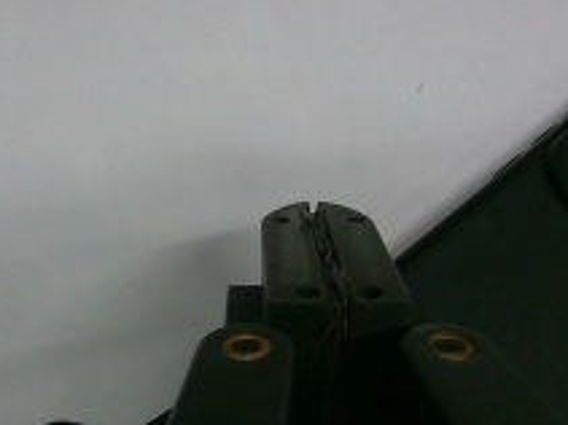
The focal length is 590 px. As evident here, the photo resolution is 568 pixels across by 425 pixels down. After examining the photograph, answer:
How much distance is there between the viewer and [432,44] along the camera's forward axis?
164mm

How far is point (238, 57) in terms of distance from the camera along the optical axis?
154mm

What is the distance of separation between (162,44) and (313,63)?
1.57 inches

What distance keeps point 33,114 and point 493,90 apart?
11.7 centimetres

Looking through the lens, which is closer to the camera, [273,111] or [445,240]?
[445,240]

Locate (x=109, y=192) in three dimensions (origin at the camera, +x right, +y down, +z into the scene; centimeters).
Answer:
(-3.9, -0.4, 12.9)

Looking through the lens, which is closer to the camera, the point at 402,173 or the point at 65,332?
the point at 65,332

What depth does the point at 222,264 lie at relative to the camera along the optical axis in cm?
12.3

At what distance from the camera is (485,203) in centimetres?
12.5

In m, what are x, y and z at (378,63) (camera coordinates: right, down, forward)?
(0.025, -0.040, 0.158)

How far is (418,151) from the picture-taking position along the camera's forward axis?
0.144 m

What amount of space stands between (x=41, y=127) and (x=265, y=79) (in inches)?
2.21

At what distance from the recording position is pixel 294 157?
0.457 ft

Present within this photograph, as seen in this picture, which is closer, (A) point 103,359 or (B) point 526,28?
(A) point 103,359

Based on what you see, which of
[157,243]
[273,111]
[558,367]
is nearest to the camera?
[558,367]

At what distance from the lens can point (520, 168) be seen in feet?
0.434

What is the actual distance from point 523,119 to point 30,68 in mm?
125

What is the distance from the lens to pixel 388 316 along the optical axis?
7.3 cm

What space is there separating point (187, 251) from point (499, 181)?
0.070 metres

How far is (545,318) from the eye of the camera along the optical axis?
10.6 centimetres

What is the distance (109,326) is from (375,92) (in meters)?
0.088

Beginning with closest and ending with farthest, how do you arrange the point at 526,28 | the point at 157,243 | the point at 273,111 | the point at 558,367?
the point at 558,367 < the point at 157,243 < the point at 273,111 < the point at 526,28

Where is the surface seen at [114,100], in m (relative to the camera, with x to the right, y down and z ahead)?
(-0.042, -0.027, 0.142)
